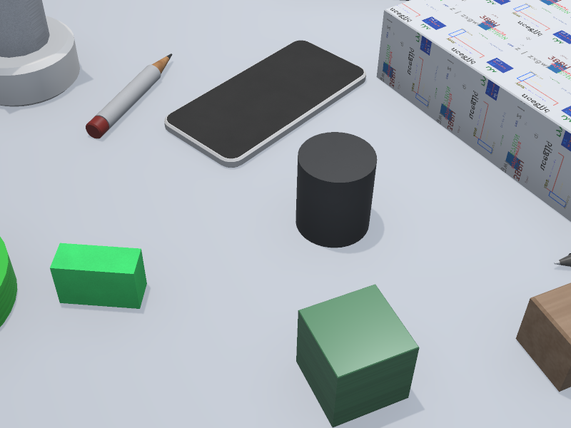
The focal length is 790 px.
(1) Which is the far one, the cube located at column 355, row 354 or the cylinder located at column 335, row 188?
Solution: cylinder
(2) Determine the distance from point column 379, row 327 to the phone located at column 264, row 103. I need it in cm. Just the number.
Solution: 25.5
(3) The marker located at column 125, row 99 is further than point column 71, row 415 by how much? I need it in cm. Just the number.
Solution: 18.3
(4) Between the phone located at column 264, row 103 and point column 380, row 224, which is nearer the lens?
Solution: point column 380, row 224
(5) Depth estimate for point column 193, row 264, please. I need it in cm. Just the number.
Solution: 49.0
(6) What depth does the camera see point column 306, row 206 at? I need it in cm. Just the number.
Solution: 48.8
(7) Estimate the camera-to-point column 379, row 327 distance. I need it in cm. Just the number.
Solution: 39.9
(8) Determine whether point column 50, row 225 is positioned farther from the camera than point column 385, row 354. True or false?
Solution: true
